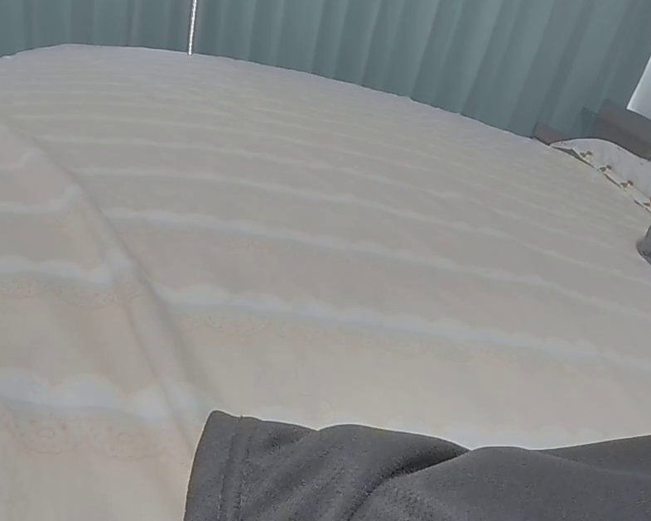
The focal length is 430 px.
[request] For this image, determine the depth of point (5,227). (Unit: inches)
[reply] ~8.4 inches
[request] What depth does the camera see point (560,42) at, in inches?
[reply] ~62.5 inches
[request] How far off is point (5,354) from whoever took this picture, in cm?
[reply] ~13.8 centimeters
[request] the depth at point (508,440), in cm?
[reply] ~18.6 centimeters
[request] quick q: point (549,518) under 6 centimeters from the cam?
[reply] no
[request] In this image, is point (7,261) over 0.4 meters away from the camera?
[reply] no
